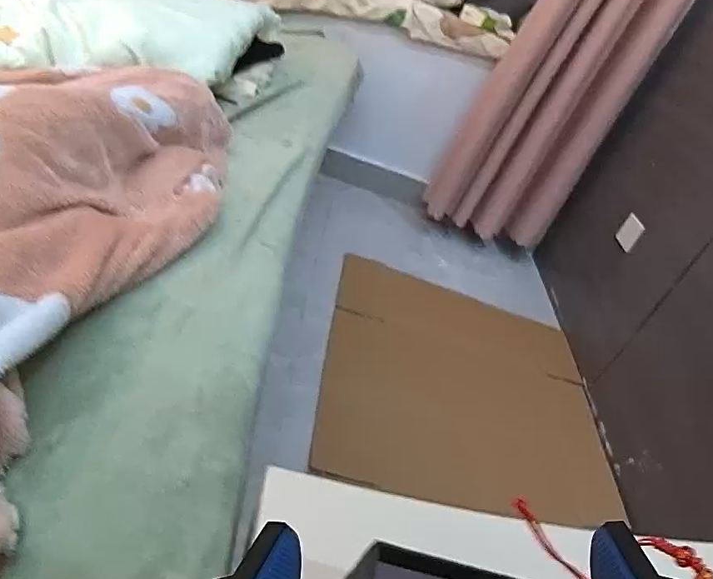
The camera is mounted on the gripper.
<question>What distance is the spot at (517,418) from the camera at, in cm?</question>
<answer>104.1 centimetres</answer>
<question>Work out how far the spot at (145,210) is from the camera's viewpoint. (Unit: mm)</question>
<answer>404 millimetres</answer>
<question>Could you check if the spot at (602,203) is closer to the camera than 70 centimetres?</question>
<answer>no</answer>
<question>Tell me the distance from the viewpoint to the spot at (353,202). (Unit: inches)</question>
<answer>63.0 inches</answer>
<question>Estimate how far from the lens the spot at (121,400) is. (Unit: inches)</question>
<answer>10.6 inches</answer>
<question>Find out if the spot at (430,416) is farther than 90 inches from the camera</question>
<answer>no</answer>
